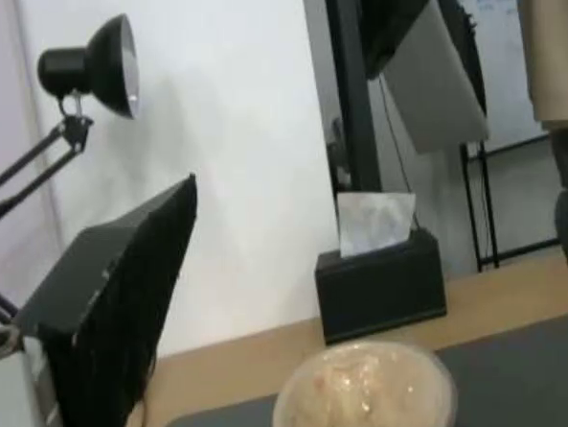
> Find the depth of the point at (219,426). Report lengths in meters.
Approx. 0.583 meters.
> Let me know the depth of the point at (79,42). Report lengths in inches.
Approx. 36.5 inches.
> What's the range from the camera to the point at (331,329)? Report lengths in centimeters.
Approx. 73.1 centimeters.
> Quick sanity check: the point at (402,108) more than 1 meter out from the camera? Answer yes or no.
Yes.
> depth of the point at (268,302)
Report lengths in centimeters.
Approx. 90.9 centimeters.
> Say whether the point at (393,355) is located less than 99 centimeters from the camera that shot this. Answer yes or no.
Yes.
